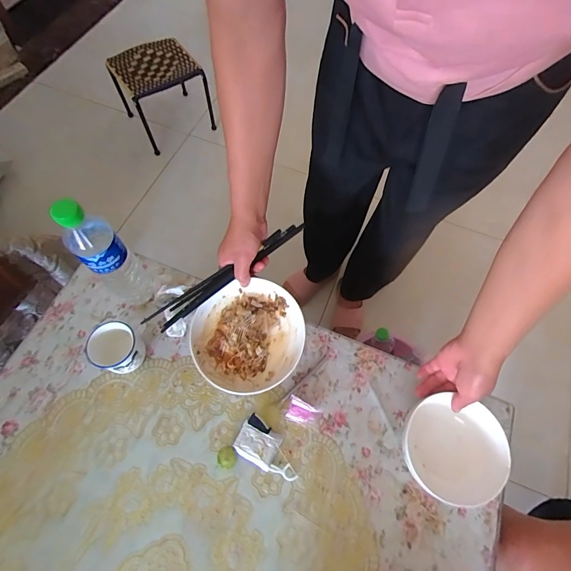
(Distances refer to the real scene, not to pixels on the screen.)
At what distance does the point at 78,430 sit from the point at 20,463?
8.8 cm

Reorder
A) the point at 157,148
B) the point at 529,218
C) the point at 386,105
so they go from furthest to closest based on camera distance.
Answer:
1. the point at 157,148
2. the point at 386,105
3. the point at 529,218

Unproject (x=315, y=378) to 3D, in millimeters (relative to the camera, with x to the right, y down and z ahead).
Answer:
(51, 156, 580)

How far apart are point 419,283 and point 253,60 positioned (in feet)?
2.61

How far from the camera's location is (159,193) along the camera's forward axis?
142.7 cm

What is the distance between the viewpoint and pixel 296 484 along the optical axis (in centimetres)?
51.3

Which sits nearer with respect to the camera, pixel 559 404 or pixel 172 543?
pixel 172 543

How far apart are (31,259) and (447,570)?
1084 mm

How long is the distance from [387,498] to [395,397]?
0.479 feet

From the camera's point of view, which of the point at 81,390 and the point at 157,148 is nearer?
the point at 81,390

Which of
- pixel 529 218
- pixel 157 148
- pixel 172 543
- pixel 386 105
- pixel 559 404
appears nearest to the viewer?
pixel 529 218

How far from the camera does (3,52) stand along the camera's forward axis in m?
1.90

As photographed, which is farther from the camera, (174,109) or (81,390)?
(174,109)

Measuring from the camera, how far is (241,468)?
1.701 ft

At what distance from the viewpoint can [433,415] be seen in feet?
1.81

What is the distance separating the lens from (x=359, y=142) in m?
0.64

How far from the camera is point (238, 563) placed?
470 millimetres

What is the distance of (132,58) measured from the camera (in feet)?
4.43

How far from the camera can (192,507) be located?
1.626 ft

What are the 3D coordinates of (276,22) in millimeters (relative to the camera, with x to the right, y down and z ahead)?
(-10, -280, 367)

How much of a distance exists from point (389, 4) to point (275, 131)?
23.2cm

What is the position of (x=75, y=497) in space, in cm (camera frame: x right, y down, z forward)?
(-30.1, 30.4, 49.6)

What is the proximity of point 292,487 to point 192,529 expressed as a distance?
0.15 m
